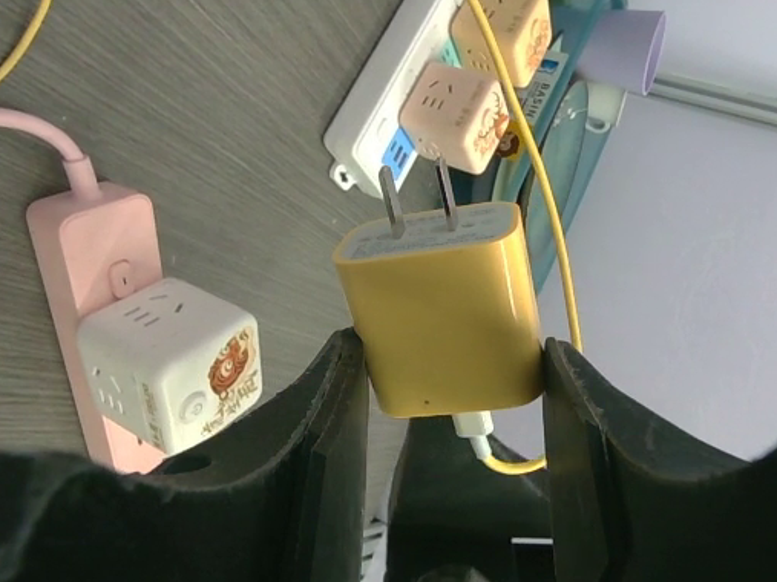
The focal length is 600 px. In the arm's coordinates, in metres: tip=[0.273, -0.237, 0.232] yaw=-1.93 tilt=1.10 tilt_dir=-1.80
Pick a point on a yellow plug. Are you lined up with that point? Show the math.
Yellow plug: pixel (437, 299)
Where the gripper would land if lowered straight down: left of the picture
Offset right in the picture ≈ -0.006 m (as if seen from straight overhead; perspective puts the point's pixel right of the landing spot)
Offset up in the picture ≈ 0.024 m
Picture right, in the arm's axes = (cos(yaw), sin(yaw)) = (cos(-1.93), sin(-1.93)) = (-0.352, -0.936)
Picture up, in the arm's axes = (-sin(yaw), cos(yaw)) = (0.936, -0.352)
Move = offset right * picture right + offset up * picture up = -0.006 * (-0.352, -0.936) + 0.024 * (0.936, -0.352) = (0.025, -0.003) m
Goal = tip + move = (0.273, -0.237) + (0.025, -0.003) = (0.298, -0.240) m
Distance to move = sqrt(0.025^2 + (-0.003)^2) = 0.025 m
Lined up (within 0.02 m)? 0.025 >= 0.02, so no
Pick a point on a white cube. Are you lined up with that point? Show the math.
White cube: pixel (172, 351)
Where the gripper would land if lowered straight down: left of the picture
Offset right in the picture ≈ 0.004 m
Offset up in the picture ≈ -0.079 m
Picture right, in the arm's axes = (cos(yaw), sin(yaw)) = (cos(-1.93), sin(-1.93)) = (-0.352, -0.936)
Picture up, in the arm's axes = (-sin(yaw), cos(yaw)) = (0.936, -0.352)
Move = offset right * picture right + offset up * picture up = 0.004 * (-0.352, -0.936) + (-0.079) * (0.936, -0.352) = (-0.075, 0.024) m
Goal = tip + move = (0.273, -0.237) + (-0.075, 0.024) = (0.198, -0.213) m
Distance to move = sqrt((-0.075)^2 + 0.024^2) = 0.079 m
Lined up (within 0.02 m)? 0.079 >= 0.02, so no
